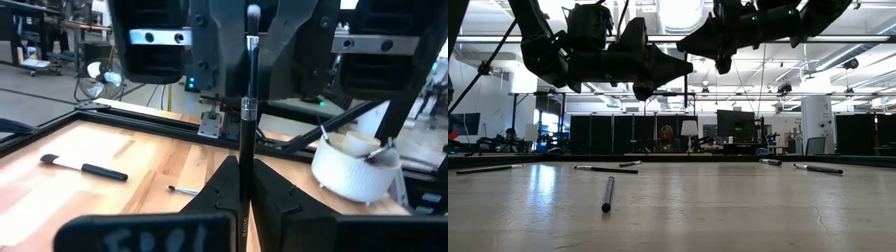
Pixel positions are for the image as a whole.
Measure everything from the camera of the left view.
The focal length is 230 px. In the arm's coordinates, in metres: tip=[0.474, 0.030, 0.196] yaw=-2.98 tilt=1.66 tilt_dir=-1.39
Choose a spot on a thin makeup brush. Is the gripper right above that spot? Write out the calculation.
Thin makeup brush: pixel (246, 105)
Where the gripper would land: (246, 167)
Offset right in the image: about -0.008 m
Offset up in the image: about -0.013 m (measured in the arm's xy plane; from this camera angle, the point appears above the landing spot)
Image right, in the arm's axes = (cos(yaw), sin(yaw)) = (cos(-2.98), sin(-2.98)) = (-0.987, -0.161)
Image up, in the arm's axes = (-sin(yaw), cos(yaw)) = (0.161, -0.987)
Move = offset right * image right + offset up * image up = -0.008 * (-0.987, -0.161) + (-0.013) * (0.161, -0.987) = (0.006, 0.014) m
Goal = tip + move = (0.474, 0.030) + (0.006, 0.014) = (0.480, 0.044) m
Distance to move = sqrt(0.006^2 + 0.014^2) = 0.015 m
Lined up (within 0.02 m)? 0.015 < 0.02, so yes
